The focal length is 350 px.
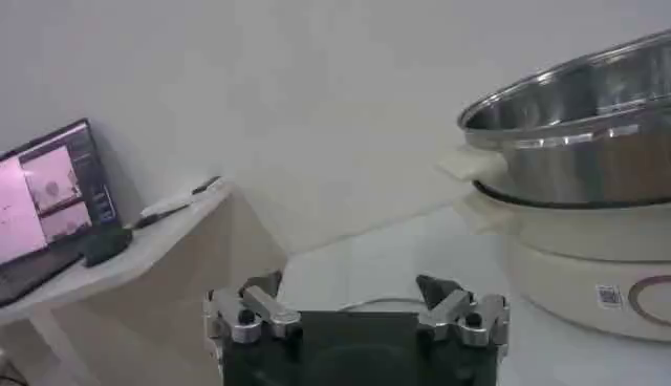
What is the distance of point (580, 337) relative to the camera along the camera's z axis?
34.5 centimetres

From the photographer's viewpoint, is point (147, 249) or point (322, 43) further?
point (322, 43)

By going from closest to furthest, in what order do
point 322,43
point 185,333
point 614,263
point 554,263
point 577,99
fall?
point 614,263, point 554,263, point 577,99, point 322,43, point 185,333

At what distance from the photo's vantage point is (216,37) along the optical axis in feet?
2.18

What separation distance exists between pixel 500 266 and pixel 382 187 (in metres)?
0.30

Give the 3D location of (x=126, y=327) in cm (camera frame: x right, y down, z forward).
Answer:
(-54.8, 35.6, 91.0)

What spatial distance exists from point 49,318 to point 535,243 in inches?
44.81

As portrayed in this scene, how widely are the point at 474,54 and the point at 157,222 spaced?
666mm

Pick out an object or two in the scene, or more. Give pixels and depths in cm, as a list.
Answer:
- laptop (47,199): 75.2 cm

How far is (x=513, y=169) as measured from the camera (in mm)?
315

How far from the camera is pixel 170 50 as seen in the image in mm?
680

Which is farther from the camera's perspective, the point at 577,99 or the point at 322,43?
the point at 322,43

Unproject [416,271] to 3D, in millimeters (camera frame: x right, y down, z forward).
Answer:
(135, 125, 557)

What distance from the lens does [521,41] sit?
607mm

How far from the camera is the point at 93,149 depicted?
2.366 feet

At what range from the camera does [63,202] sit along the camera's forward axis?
0.74 metres

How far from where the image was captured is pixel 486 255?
52.4cm

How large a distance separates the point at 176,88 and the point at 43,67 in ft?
0.94
